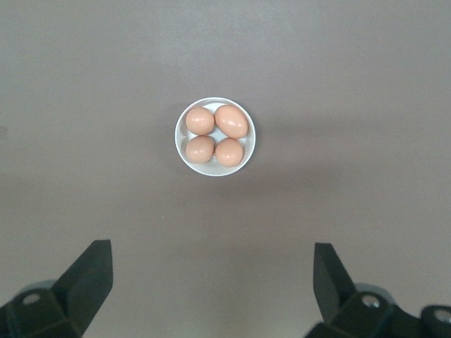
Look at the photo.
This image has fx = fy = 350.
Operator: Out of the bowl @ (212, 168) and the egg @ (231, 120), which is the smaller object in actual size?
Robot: the egg
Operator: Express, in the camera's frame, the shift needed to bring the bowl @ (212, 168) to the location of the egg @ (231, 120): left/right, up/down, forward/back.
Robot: right: 3.0 centimeters; up: 7.3 centimeters; back: 1.9 centimeters
